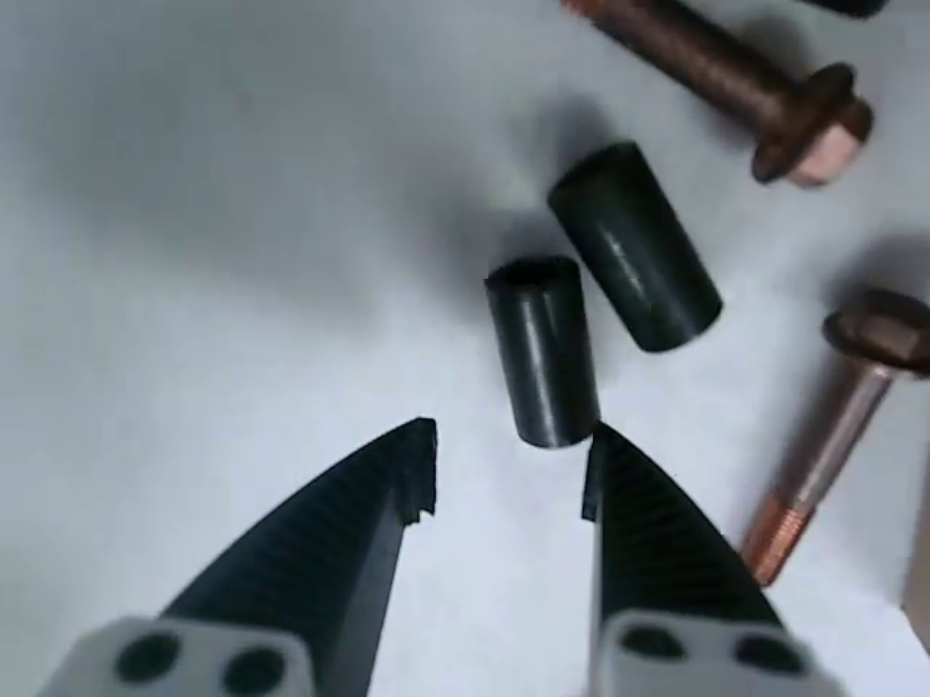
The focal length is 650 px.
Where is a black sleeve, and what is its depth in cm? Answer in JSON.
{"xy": [541, 350], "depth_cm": 12.1}
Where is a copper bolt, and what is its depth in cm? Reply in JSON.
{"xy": [722, 71], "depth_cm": 10.4}
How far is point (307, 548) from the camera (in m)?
0.096
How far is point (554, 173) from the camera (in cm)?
12.2
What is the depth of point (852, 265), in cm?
12.6
